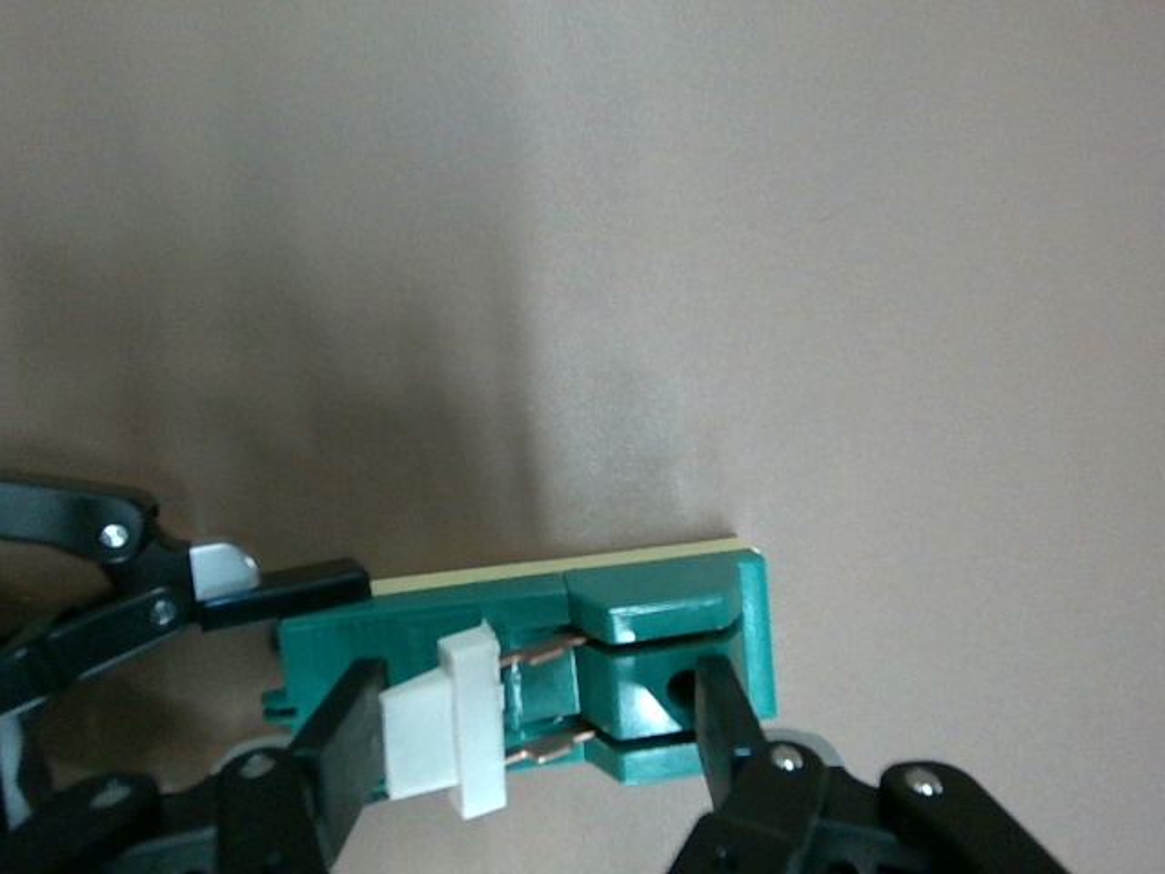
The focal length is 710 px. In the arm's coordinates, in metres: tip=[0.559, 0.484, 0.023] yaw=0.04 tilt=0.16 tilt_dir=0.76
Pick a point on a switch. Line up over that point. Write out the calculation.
Switch: at (665, 610)
Going straight down, the gripper lands at: (540, 694)
Error right in the picture ≈ 0.027 m
Error up in the picture ≈ 0.022 m
Picture right, in the arm's axes = (cos(yaw), sin(yaw)) = (cos(0.04), sin(0.04)) = (0.999, 0.040)
Picture up, in the arm's axes = (-sin(yaw), cos(yaw)) = (-0.040, 0.999)
Move = error right · picture right + error up · picture up = 0.027 · (0.999, 0.040) + 0.022 · (-0.040, 0.999) = (0.026, 0.023) m
New position = tip + move = (0.559, 0.484) + (0.026, 0.023) = (0.585, 0.507) m
Distance to move = √(0.026² + 0.023²) = 0.035 m
Already lined up (within 0.02 m)? 0.035 ≥ 0.02, so no
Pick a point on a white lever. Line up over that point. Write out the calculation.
White lever: at (445, 718)
Going straight down, the gripper lands at: (540, 694)
Error right in the picture ≈ -0.020 m
Error up in the picture ≈ 0.003 m
Picture right, in the arm's axes = (cos(yaw), sin(yaw)) = (cos(0.04), sin(0.04)) = (0.999, 0.040)
Picture up, in the arm's axes = (-sin(yaw), cos(yaw)) = (-0.040, 0.999)
Move = error right · picture right + error up · picture up = -0.020 · (0.999, 0.040) + 0.003 · (-0.040, 0.999) = (-0.020, 0.002) m
New position = tip + move = (0.559, 0.484) + (-0.020, 0.002) = (0.539, 0.486) m
Distance to move = √((-0.020)² + 0.002²) = 0.02010 m
Already lined up (within 0.02 m)? 0.02010 ≥ 0.02, so no
